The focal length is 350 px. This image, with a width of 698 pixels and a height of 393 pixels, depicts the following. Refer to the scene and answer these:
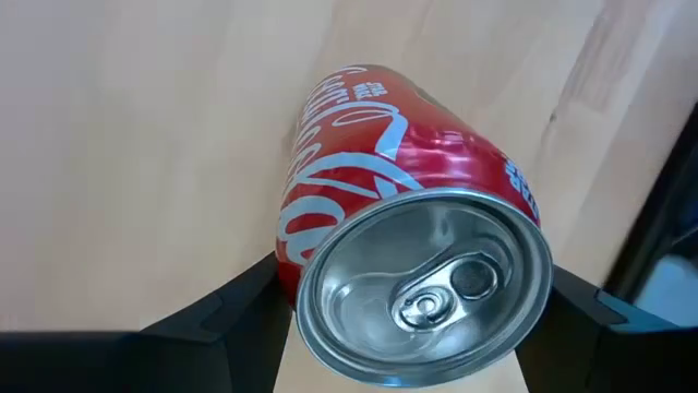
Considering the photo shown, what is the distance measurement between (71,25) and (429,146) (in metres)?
0.189

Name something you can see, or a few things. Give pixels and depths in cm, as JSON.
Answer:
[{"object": "red cola can", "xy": [409, 234], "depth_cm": 6.9}]

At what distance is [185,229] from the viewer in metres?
0.191

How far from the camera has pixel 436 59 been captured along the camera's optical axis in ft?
0.631

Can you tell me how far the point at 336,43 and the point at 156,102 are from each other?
96 millimetres

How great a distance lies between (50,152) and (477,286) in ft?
0.675

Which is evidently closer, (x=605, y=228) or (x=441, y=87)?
(x=441, y=87)

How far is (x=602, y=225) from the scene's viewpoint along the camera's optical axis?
0.764 ft

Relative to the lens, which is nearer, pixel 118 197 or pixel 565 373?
pixel 565 373

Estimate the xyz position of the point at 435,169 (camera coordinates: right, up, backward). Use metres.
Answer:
(0.015, 0.006, -0.065)

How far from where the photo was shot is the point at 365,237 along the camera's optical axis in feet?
0.226

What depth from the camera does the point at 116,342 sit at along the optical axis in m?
0.037

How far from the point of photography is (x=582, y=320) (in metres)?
0.063

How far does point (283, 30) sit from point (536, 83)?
14.6 centimetres

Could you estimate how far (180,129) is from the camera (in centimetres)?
18.0

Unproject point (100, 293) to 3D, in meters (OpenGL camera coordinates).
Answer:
(-0.138, -0.051, -0.191)

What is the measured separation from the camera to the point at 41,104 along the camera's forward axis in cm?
16.8

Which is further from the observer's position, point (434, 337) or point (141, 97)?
point (141, 97)
